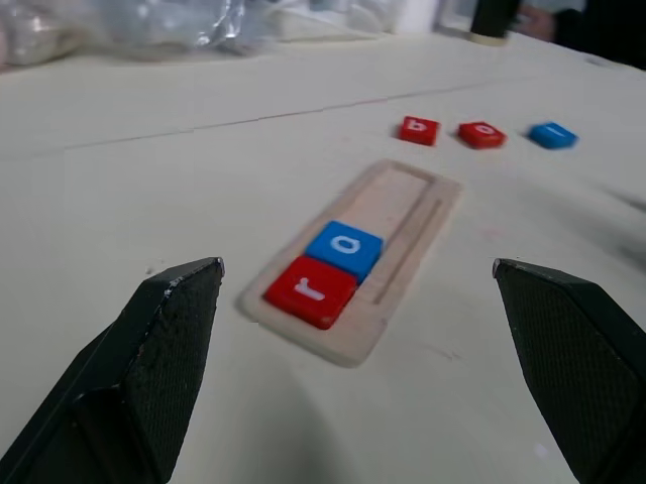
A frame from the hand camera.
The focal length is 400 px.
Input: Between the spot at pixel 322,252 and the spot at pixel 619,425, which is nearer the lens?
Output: the spot at pixel 619,425
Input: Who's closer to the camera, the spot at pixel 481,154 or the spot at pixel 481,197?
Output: the spot at pixel 481,197
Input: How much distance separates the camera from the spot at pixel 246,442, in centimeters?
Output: 12.9 centimeters
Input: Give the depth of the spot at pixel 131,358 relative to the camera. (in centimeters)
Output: 5.9 centimeters
